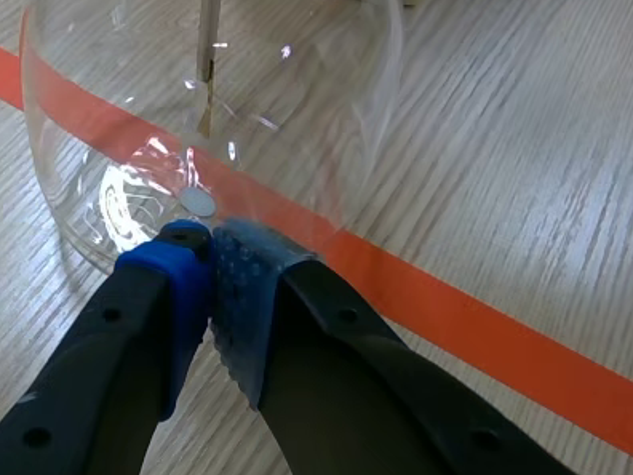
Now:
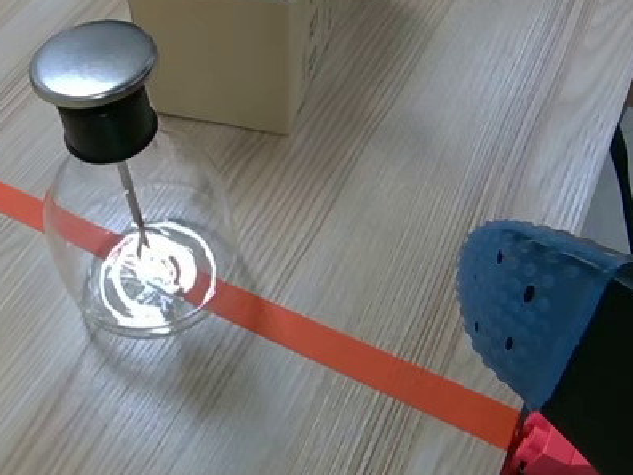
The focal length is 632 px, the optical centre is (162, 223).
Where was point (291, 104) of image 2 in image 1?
out of view
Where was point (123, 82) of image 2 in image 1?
out of view
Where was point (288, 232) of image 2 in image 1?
[427, 150]
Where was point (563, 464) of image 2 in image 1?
out of view
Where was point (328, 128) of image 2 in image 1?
[477, 7]
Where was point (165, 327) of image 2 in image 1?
hidden
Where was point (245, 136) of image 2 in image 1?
[345, 2]
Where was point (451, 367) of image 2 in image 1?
out of view
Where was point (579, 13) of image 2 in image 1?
out of view
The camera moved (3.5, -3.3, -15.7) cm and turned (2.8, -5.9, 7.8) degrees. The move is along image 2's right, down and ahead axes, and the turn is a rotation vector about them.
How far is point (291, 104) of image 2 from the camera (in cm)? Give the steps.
Same point in image 1: out of view, so can't triangulate
Depth ≈ 38.8 cm
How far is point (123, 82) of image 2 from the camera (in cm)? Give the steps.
Same point in image 1: out of view, so can't triangulate
Depth ≈ 22.5 cm
